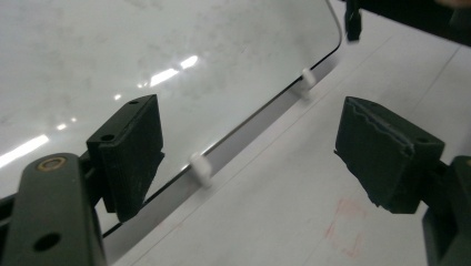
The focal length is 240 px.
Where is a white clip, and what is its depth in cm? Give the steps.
Position in the image: (200, 163)
Edges: (194, 173), (210, 166)
Apparent size = sqrt((210 - 194)^2 + (173 - 166)^2) = 17 px
Actual size: about 1.5 cm
Depth = focal length * actual size / apparent size = 240 * 1.5 / 17 = 21.2 cm
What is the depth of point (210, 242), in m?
0.195
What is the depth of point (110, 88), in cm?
17.7
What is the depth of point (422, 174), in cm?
7.3
